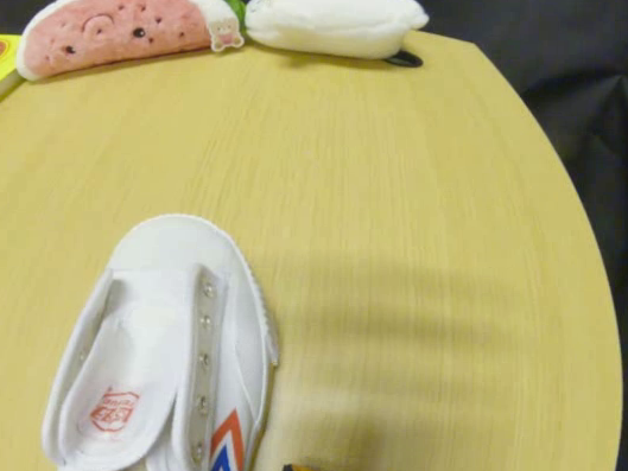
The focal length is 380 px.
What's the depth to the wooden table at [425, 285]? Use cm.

23.2 cm.

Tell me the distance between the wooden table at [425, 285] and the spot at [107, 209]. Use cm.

22.8 cm.

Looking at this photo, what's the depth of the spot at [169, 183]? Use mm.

272 mm.

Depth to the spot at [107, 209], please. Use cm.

25.2 cm.

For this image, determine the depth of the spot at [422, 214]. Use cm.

27.1 cm.

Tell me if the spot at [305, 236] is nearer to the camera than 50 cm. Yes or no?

Yes.

